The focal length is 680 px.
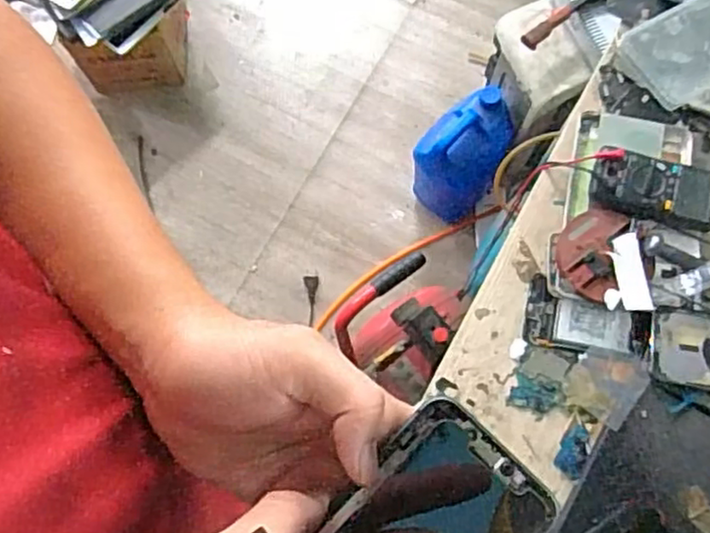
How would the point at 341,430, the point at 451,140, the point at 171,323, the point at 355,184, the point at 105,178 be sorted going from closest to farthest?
the point at 341,430
the point at 171,323
the point at 105,178
the point at 451,140
the point at 355,184

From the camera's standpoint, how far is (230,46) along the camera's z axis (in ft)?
5.325

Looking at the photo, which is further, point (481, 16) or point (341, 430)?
point (481, 16)

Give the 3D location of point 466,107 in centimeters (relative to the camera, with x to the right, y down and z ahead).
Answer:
(21.0, -30.0, 128.1)

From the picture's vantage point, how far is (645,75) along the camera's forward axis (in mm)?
738

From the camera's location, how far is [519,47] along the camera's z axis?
1.236 m

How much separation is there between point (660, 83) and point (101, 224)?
2.063 ft

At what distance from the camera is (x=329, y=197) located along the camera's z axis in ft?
5.008

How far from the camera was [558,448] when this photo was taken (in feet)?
2.178

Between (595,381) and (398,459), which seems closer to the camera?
(398,459)

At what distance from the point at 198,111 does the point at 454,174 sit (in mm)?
634

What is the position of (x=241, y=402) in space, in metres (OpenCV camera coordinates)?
(-0.047, 0.057, 0.288)

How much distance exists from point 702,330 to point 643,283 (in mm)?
77

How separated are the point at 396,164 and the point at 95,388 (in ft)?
4.113

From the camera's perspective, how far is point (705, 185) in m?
0.672

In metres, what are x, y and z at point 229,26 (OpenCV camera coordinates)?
(-0.298, -0.568, 1.638)

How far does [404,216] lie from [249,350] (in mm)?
1225

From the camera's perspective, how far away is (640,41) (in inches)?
29.22

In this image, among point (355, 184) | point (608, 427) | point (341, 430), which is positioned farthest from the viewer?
point (355, 184)

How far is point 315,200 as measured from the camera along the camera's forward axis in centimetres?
152.8

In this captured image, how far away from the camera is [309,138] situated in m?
1.563

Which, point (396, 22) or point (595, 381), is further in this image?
point (396, 22)

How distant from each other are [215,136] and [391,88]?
41.9 cm
